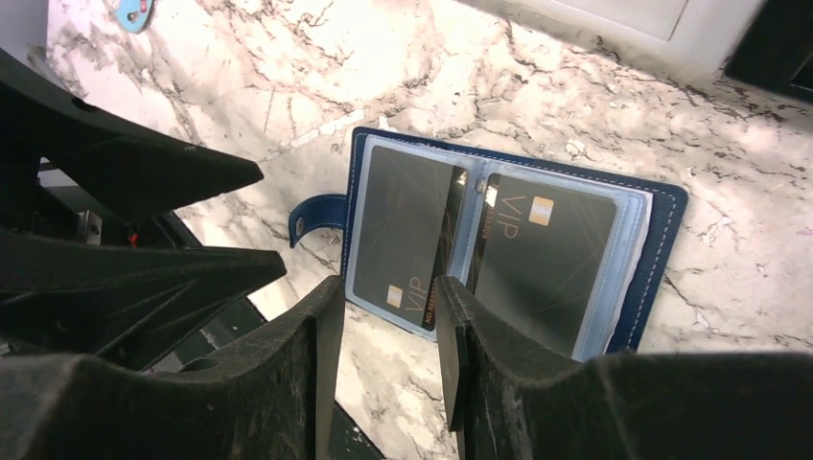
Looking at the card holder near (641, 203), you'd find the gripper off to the left in this shot.
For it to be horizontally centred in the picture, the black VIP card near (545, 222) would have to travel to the left.
